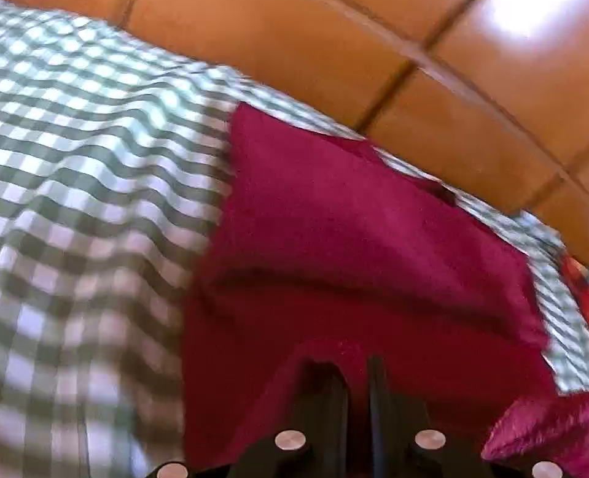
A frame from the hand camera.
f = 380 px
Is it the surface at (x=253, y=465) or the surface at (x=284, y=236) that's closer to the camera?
The surface at (x=253, y=465)
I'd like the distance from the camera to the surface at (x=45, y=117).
25.3 cm
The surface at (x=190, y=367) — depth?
19.3 cm
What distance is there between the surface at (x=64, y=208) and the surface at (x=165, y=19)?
33.7 cm
